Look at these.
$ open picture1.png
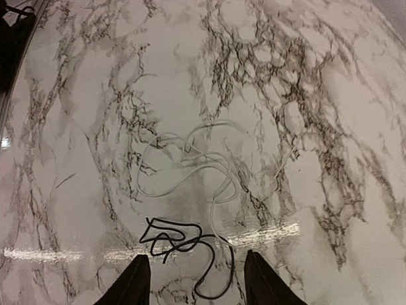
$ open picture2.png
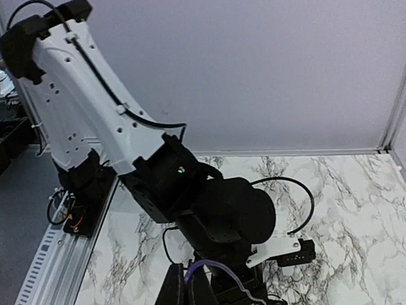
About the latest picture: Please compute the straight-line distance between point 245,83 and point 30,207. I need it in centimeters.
They're about 59.6 cm apart.
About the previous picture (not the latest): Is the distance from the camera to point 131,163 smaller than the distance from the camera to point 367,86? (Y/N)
Y
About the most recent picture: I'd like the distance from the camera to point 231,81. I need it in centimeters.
Estimated at 59.0 cm.
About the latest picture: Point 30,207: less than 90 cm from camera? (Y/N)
Y
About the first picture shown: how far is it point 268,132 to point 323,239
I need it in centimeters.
Best guess: 11.9 cm.
